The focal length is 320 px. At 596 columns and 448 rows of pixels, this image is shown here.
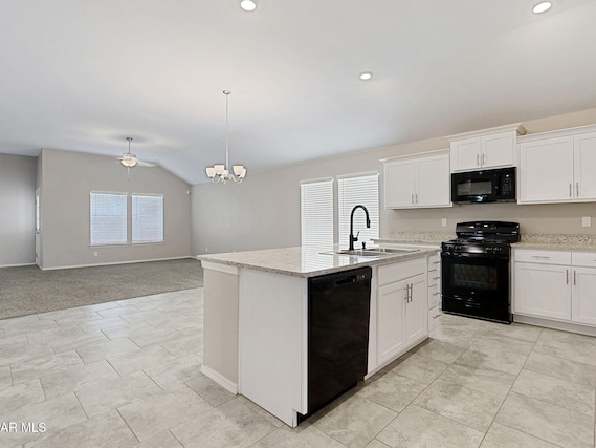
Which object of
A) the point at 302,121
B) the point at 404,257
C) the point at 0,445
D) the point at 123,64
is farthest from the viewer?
the point at 302,121

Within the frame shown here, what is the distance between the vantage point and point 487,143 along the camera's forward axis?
3.91m

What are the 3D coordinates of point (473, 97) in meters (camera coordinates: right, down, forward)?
(2.12, -1.52, 3.77)

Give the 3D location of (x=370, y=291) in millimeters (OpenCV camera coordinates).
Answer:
(521, 480, 2273)

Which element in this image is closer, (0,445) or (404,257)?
(0,445)

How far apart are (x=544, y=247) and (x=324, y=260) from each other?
2756 mm

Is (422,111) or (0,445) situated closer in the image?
(0,445)

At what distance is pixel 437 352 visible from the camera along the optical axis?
2894 mm

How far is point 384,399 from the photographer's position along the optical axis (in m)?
2.14

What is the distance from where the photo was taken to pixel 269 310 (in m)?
2.02

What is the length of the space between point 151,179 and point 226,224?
8.87ft

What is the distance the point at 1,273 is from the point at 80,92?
5.52m

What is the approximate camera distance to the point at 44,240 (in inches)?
307

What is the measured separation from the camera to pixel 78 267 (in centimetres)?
821

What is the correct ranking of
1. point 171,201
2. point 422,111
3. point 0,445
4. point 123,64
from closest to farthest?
point 0,445 < point 123,64 < point 422,111 < point 171,201

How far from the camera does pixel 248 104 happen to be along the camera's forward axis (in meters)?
4.61

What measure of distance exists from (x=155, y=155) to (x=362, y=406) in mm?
8181

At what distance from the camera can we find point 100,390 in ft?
7.67

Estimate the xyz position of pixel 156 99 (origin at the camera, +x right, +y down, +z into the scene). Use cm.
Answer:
(-197, -174, 452)

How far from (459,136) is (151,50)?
373cm

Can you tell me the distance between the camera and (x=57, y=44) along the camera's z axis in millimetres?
3148

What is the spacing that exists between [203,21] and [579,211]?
14.7 feet

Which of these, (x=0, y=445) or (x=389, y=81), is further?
(x=389, y=81)
